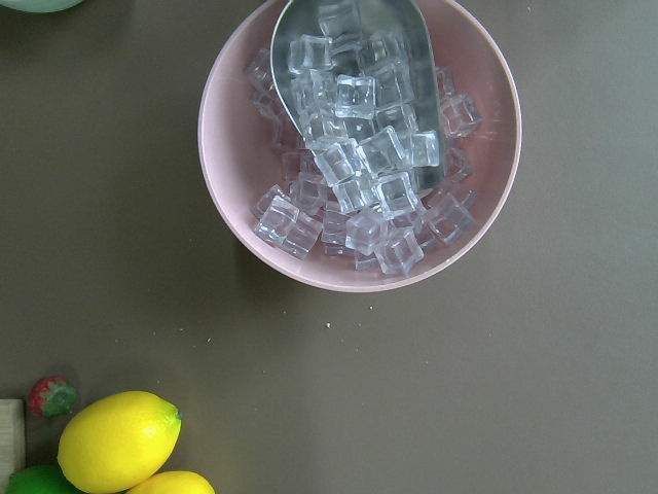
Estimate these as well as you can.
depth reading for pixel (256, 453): 0.386 metres
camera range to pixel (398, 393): 0.383 metres
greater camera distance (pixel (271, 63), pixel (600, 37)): Pixel (600, 37)
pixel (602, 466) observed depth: 0.375 metres
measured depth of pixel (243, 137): 0.345 metres
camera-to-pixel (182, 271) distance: 0.394 metres
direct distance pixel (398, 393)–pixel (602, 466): 0.171 metres
